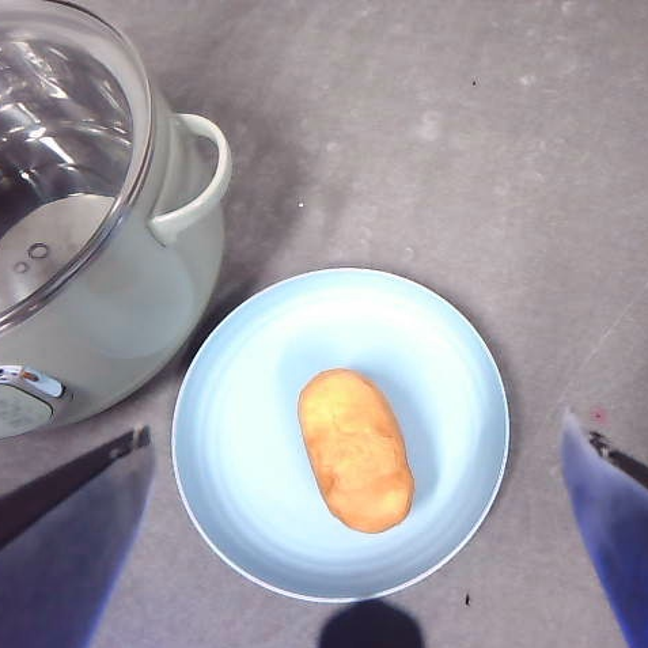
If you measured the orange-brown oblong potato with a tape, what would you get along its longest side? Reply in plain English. About 89 mm.
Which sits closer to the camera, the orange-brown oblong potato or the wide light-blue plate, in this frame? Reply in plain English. The closer one is the orange-brown oblong potato.
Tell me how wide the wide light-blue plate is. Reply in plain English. About 199 mm.
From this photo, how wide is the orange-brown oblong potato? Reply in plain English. 51 mm or so.
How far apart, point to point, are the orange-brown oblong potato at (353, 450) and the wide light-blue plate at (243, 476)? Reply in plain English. The distance is about 89 mm.
